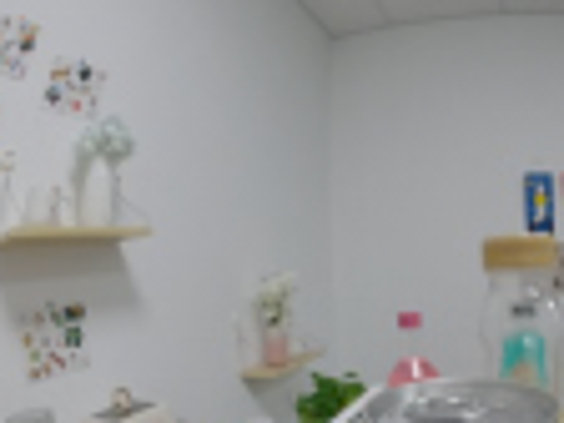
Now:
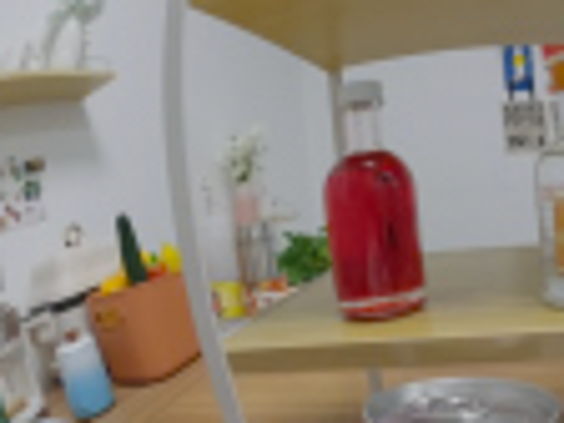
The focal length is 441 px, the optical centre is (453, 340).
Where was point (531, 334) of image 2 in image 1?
out of view
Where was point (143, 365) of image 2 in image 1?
out of view
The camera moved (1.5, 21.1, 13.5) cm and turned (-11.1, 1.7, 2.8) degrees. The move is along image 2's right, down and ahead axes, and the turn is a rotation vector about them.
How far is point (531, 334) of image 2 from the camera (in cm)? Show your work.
In image 1: out of view, so can't triangulate
Estimated depth ≈ 14.7 cm
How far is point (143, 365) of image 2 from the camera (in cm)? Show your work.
In image 1: out of view, so can't triangulate
Estimated depth ≈ 53.1 cm
